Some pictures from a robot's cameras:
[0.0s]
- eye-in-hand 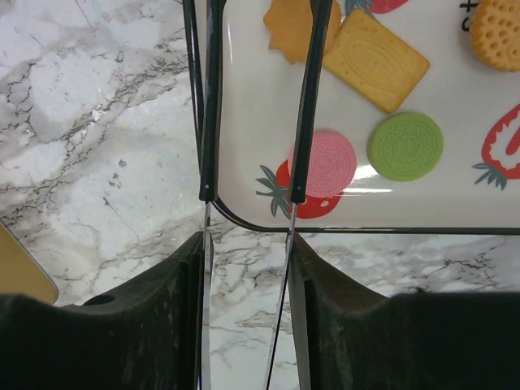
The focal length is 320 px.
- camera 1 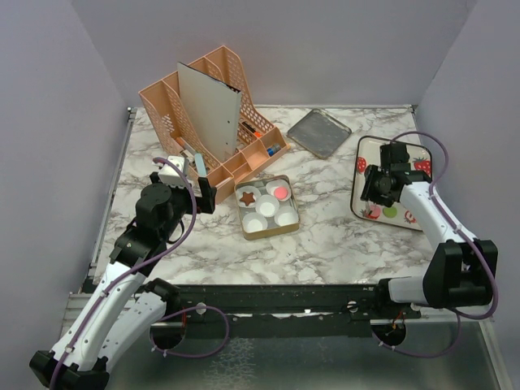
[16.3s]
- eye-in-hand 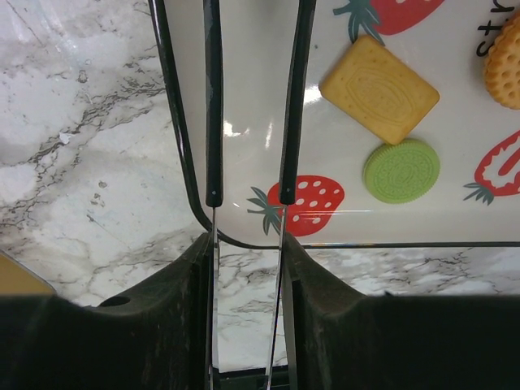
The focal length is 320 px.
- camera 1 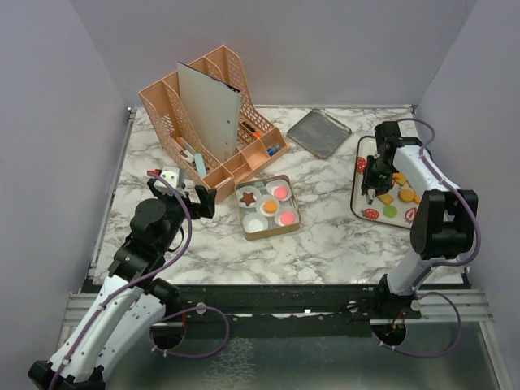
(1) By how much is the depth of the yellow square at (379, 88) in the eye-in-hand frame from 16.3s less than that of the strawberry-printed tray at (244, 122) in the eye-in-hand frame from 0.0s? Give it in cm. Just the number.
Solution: 4.9
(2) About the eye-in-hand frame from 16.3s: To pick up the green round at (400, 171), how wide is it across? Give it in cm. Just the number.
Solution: 4.5
